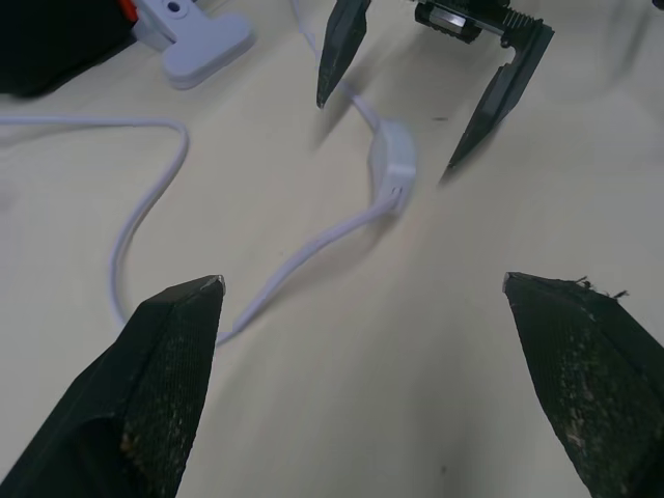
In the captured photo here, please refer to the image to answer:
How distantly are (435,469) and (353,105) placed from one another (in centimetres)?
21.1

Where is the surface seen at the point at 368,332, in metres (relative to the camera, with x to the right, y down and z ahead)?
(0.017, 0.038, 0.188)

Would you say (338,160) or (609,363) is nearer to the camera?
(609,363)

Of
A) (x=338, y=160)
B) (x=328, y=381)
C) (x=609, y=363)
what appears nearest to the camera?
(x=609, y=363)

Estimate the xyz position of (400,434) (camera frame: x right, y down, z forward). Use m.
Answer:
(0.027, 0.072, 0.160)

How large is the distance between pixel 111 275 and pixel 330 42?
166mm

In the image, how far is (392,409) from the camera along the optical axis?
0.166 m

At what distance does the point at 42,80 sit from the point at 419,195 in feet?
0.892

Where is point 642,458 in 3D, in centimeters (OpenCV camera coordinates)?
(4.6, 3.1, 6.0)

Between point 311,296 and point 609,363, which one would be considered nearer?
point 609,363

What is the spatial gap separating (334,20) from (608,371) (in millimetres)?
201

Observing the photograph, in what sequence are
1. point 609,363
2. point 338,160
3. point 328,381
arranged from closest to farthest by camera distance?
point 609,363 < point 328,381 < point 338,160

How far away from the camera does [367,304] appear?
19.5cm

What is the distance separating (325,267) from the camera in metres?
0.207

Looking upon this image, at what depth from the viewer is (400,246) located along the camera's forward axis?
21.0cm

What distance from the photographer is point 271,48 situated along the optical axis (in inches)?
12.15

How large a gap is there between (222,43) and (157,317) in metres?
0.286

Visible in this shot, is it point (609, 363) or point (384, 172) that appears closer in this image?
point (609, 363)

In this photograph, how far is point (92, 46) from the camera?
0.961 feet

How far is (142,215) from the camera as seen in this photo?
0.232 m

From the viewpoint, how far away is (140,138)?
26.7 centimetres

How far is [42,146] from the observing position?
0.273 meters
